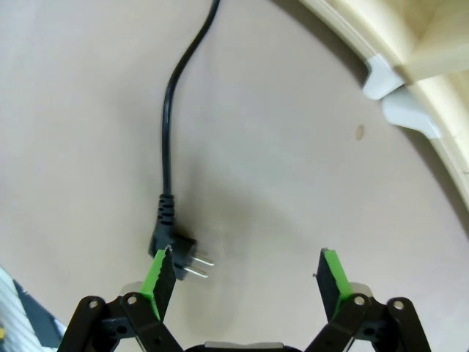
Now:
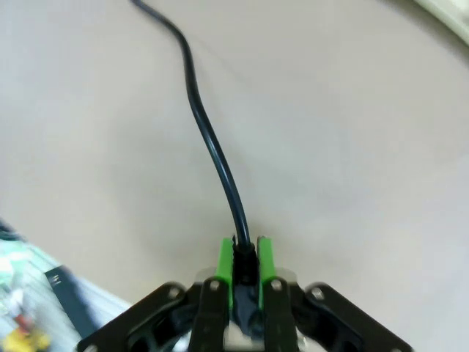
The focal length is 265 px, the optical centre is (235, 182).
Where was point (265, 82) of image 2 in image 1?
[298, 228]
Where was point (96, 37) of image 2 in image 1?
[138, 108]
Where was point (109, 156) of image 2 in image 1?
[131, 253]
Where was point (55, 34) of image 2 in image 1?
[84, 73]
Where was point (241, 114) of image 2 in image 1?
[268, 252]
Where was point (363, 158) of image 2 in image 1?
hidden
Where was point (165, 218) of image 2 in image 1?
[176, 317]
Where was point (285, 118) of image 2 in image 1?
[302, 262]
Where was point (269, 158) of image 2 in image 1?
[277, 291]
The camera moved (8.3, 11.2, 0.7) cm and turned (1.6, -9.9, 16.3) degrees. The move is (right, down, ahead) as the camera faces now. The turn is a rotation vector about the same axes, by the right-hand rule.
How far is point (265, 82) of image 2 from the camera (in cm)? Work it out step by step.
Same point in image 1: (298, 228)
Lens distortion: too large to triangulate
Depth: about 21.7 cm
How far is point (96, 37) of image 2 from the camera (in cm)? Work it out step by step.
Same point in image 1: (138, 108)
Lens distortion: too large to triangulate
Depth: about 21.7 cm
